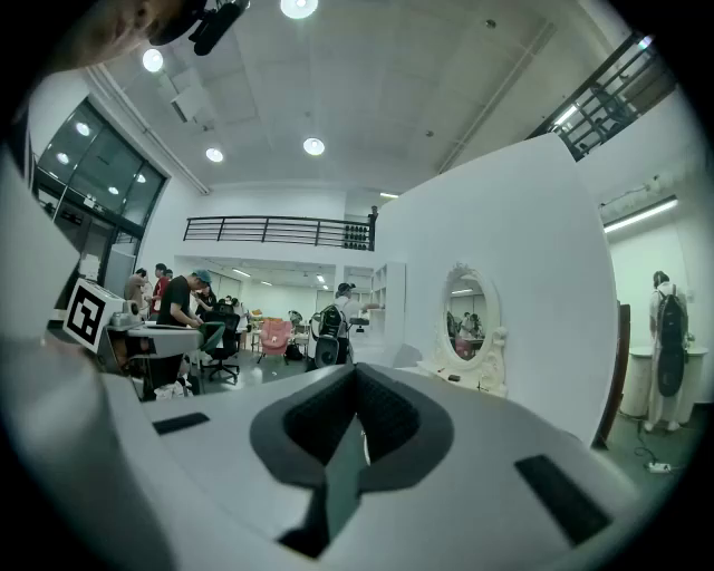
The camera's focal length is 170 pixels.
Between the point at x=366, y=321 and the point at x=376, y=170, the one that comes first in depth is the point at x=366, y=321.
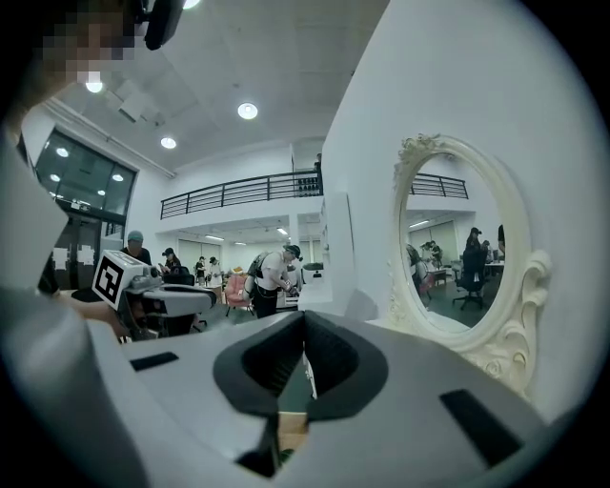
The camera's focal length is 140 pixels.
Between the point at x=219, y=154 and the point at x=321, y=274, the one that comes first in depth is the point at x=321, y=274.
